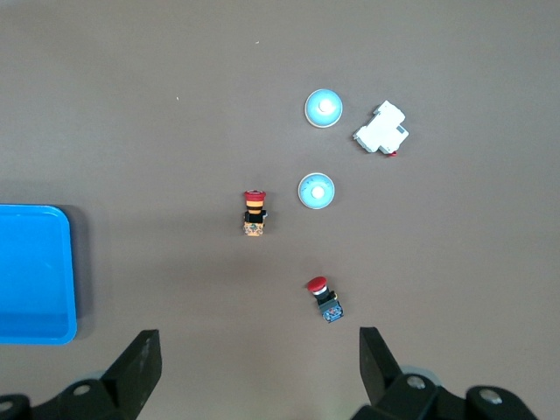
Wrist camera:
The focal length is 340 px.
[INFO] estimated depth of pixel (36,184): 615 millimetres
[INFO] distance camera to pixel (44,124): 600 millimetres
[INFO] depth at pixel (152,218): 620 millimetres
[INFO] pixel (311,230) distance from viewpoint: 618 millimetres
